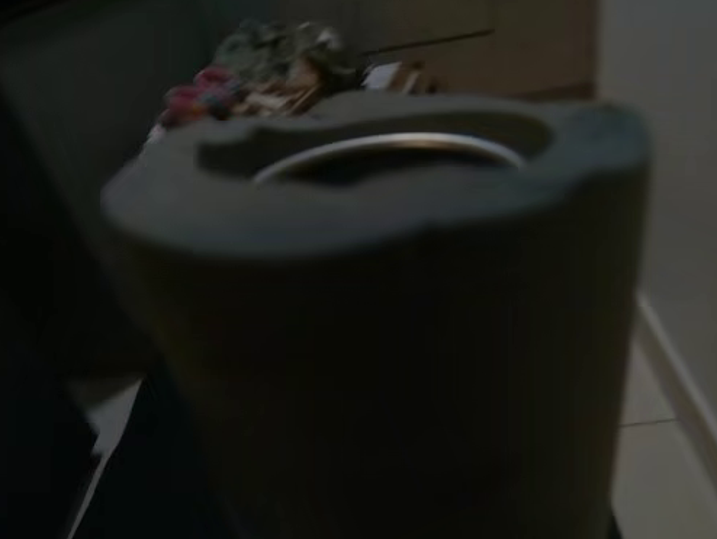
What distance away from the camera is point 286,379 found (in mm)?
69

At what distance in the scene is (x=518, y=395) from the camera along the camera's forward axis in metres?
0.07

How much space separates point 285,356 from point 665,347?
0.97 meters

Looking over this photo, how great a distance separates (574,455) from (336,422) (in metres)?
0.03

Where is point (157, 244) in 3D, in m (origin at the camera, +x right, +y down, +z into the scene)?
(-0.026, -0.003, 0.079)

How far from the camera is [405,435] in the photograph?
0.224 feet

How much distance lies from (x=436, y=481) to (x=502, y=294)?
0.99 inches

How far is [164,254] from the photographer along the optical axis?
0.255 feet

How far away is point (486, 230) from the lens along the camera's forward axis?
60mm

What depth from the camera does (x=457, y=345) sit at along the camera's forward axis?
0.209ft

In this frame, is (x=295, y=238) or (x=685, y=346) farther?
(x=685, y=346)

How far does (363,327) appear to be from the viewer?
0.06 meters

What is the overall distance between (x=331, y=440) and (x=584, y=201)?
0.04 metres

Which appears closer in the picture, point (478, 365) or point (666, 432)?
point (478, 365)

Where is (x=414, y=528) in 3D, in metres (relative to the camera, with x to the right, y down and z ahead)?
(0.007, 0.032, 0.073)

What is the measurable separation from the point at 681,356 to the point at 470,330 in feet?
3.00

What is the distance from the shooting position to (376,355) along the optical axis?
64 millimetres

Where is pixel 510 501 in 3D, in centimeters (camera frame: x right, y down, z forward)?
(1.9, 2.9, 7.2)

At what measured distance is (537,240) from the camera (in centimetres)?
6.2

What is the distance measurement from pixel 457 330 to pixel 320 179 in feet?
0.15

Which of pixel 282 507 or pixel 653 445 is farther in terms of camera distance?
pixel 653 445

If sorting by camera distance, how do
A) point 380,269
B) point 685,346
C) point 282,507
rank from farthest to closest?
point 685,346 > point 282,507 > point 380,269

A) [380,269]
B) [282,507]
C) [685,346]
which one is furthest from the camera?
[685,346]
